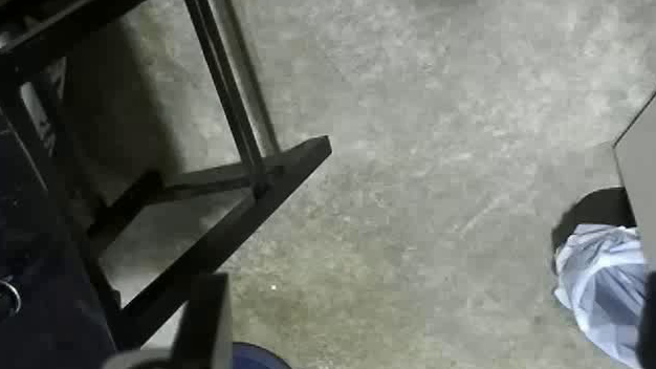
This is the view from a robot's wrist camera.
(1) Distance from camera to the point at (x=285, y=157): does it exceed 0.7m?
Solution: yes
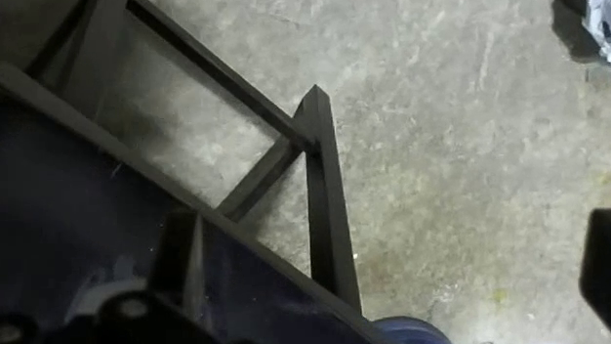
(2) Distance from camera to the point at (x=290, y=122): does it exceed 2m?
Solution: no
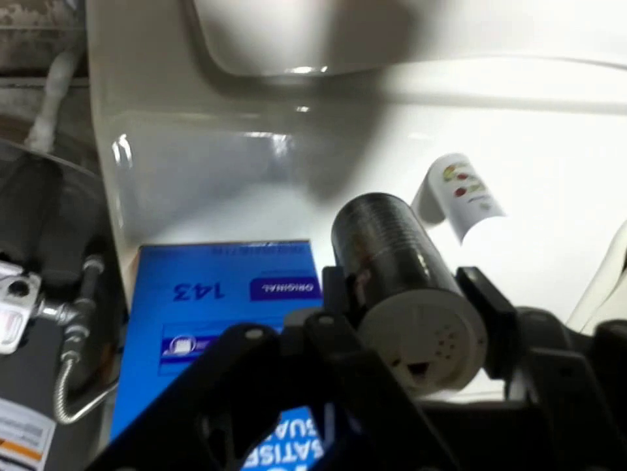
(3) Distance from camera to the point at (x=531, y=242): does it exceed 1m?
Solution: no
